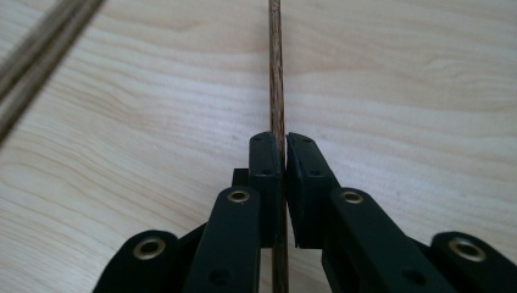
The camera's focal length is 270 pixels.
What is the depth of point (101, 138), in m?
0.142
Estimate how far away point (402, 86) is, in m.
0.158
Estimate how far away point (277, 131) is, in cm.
11.3
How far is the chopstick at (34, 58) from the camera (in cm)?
16.1
